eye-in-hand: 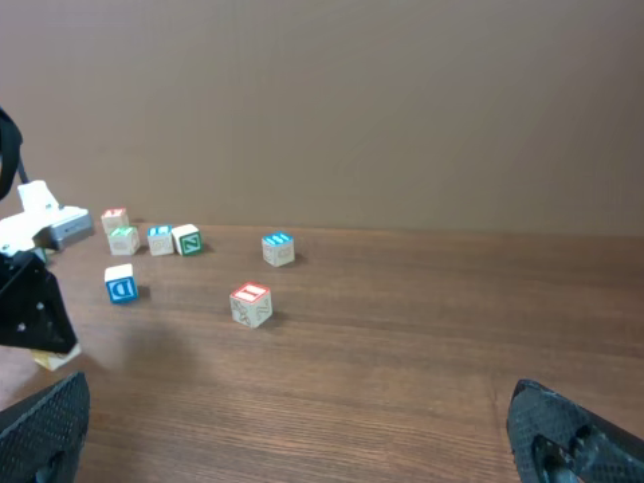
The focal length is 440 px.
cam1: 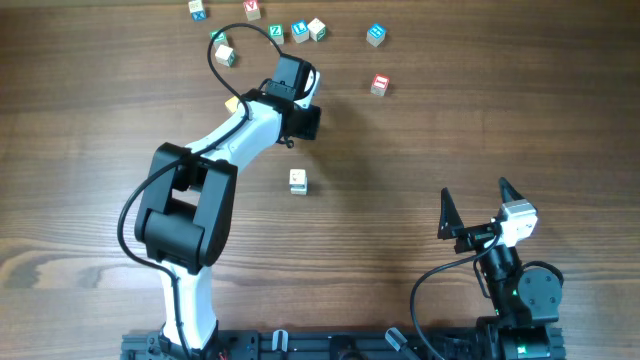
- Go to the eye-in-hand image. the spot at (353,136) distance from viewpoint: 57.5 centimeters
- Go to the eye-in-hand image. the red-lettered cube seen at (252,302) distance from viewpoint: 41.1 centimeters
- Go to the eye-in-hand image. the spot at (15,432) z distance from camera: 6.8 centimeters
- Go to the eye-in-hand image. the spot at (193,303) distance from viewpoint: 46.2 centimeters
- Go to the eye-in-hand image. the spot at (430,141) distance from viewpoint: 56.2 centimeters
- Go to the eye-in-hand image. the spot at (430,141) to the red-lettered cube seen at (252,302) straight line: 31.4 centimeters
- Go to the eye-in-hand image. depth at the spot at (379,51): 52.3 centimeters
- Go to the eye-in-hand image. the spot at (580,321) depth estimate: 41.8 centimeters
